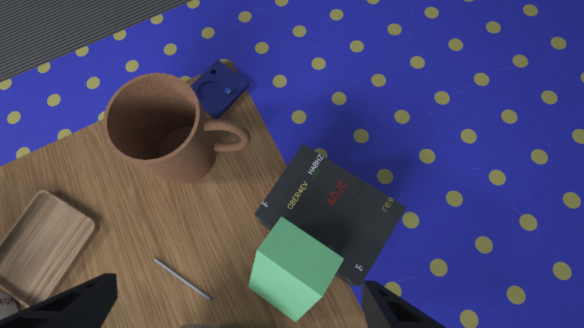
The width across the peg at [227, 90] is 8 mm.
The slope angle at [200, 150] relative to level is 87 degrees.
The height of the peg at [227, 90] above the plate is 6 mm.
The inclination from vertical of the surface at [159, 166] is 1 degree.
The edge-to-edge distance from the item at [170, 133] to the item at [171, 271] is 84 mm.
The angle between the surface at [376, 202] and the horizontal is 0 degrees.
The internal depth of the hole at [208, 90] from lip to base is 4 mm.
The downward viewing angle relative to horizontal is 74 degrees.
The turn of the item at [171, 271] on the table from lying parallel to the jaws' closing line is 31 degrees.
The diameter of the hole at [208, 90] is 27 mm.
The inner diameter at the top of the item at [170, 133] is 81 mm.
